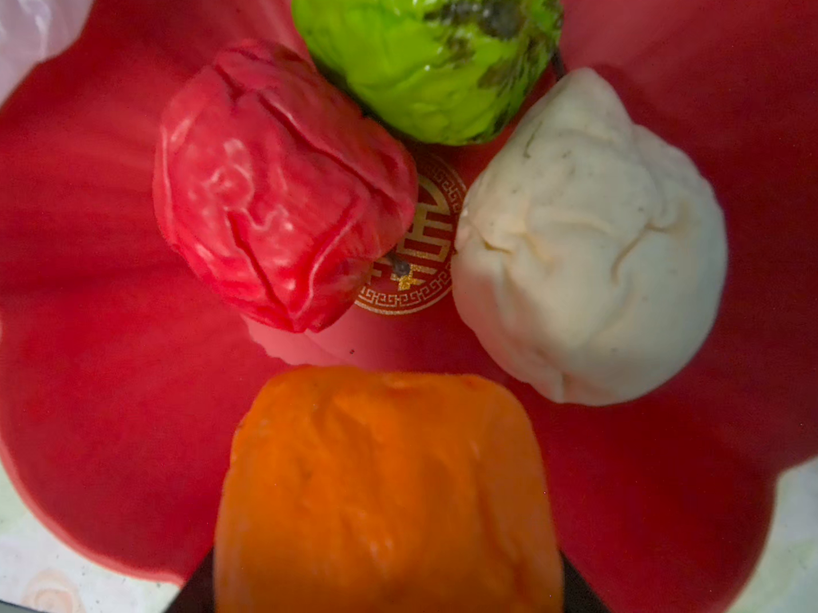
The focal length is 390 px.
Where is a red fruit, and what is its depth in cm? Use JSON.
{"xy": [282, 189], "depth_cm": 8.6}
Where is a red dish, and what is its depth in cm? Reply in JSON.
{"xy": [85, 403], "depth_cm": 12.1}
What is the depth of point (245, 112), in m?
0.084
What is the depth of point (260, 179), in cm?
8.5
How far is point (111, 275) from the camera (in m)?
0.130
